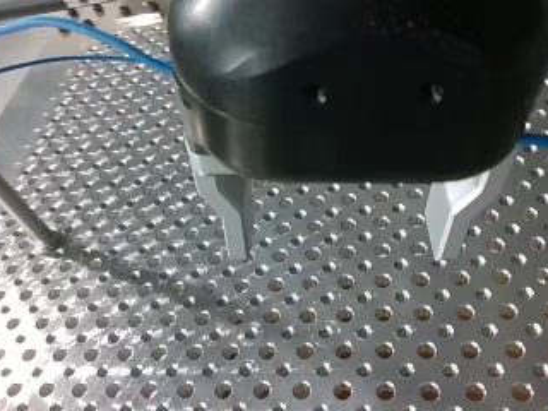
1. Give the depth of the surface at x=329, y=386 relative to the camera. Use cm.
Approximately 24.8 cm
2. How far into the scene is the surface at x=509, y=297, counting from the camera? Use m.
Approximately 0.254 m
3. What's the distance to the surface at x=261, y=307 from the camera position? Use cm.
Approximately 28.6 cm
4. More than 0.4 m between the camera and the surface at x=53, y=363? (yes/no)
No
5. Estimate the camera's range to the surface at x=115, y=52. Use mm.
Approximately 502 mm
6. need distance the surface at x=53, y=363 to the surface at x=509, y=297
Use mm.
Approximately 247 mm
